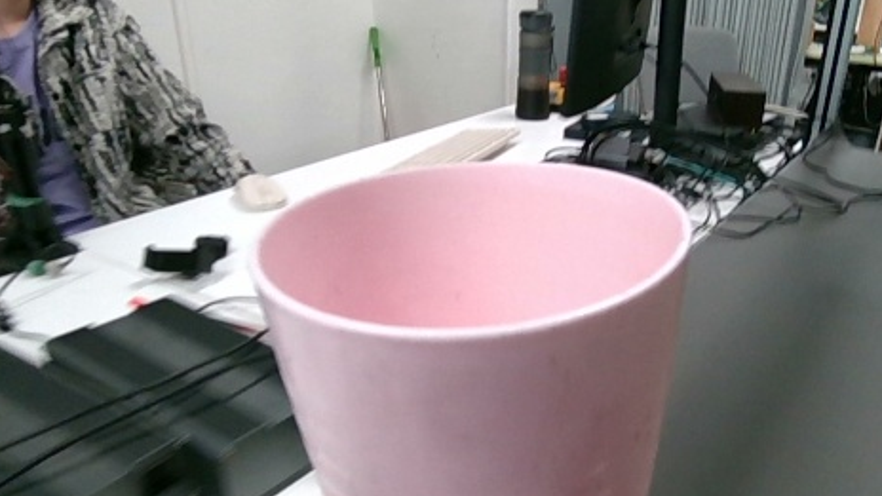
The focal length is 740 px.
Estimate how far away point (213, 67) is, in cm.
217.2
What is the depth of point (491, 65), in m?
2.500
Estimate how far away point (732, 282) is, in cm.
87.5
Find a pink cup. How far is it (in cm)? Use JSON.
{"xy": [493, 420], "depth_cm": 9.7}
